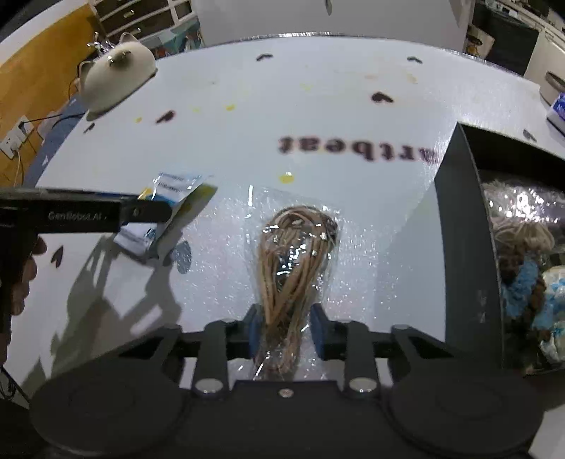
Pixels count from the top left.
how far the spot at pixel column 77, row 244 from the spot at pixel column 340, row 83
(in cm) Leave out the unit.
39.1
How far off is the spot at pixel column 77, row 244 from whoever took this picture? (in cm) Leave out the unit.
23.6
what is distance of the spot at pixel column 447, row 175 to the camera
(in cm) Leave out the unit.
18.0
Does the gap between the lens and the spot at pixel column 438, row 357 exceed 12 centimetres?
No.
